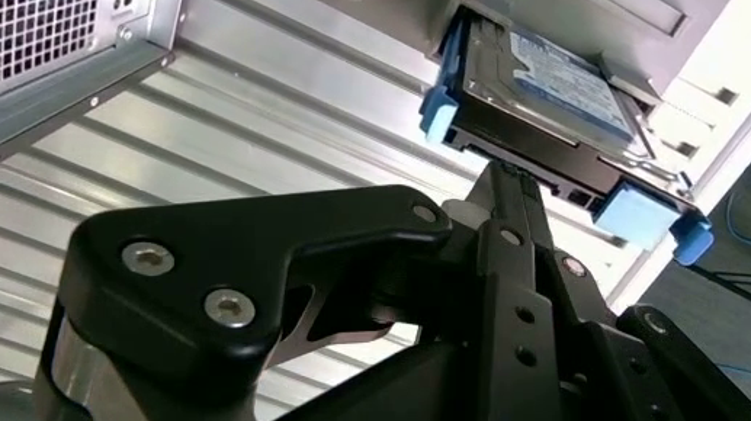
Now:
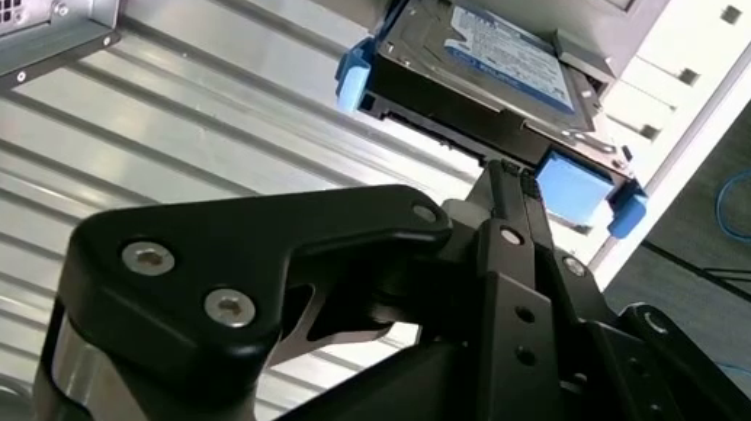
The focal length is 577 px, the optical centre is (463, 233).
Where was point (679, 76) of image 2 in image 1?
[717, 95]
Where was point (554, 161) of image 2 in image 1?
[625, 192]
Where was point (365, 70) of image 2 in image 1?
[453, 108]
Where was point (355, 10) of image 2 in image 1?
[404, 32]
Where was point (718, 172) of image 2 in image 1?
hidden
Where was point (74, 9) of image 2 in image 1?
[136, 32]
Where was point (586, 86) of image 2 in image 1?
[636, 109]
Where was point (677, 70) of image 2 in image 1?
[715, 89]
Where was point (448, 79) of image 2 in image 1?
[526, 113]
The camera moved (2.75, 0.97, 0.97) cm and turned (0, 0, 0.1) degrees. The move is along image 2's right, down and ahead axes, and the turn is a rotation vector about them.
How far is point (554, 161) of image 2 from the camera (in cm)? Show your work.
In image 1: (625, 192)
Lens distortion: small
Without the rotation = (625, 192) rotated by (0, 0, -0.1) degrees = (625, 192)
Parallax in x = 625 - 554 = 71 px
Pixels from centre = 625 - 463 = 162 px
Depth = (focal length · move right - pixels from centre · move ahead) / parallax = (577 · 2.75 - 162 · 0.97) / 71 = (1586.75 - 157.14) / 71 = 1429.61 / 71 = 20.1 cm
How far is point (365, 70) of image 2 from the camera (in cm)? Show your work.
In image 1: (453, 108)
Lens distortion: small
Without the rotation = (453, 108) rotated by (0, 0, -0.1) degrees = (453, 108)
Parallax in x = 453 - 365 = 88 px
Pixels from centre = 453 - 463 = -10 px
Depth = (focal length · move right - pixels from centre · move ahead) / parallax = (577 · 2.75 - (-10) · 0.97) / 88 = (1586.75 - (-9.7)) / 88 = 1596.45 / 88 = 18.1 cm
